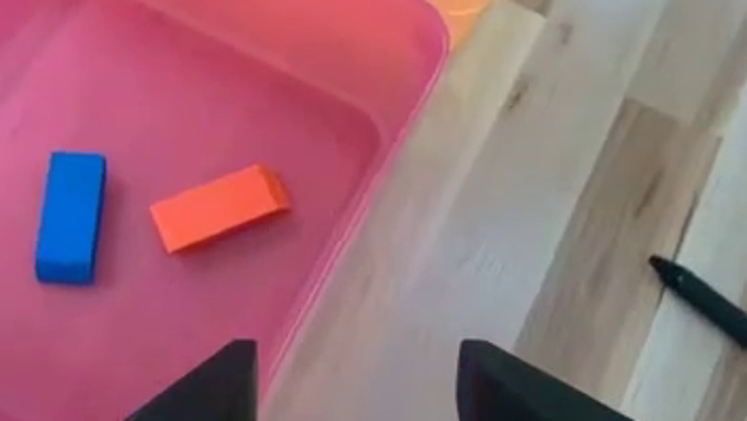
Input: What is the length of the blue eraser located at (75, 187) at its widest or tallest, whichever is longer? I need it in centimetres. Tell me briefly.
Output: About 5.0 cm.
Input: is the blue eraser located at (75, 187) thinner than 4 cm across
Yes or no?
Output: yes
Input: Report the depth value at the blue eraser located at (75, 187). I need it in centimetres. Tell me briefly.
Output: About 25.7 cm.
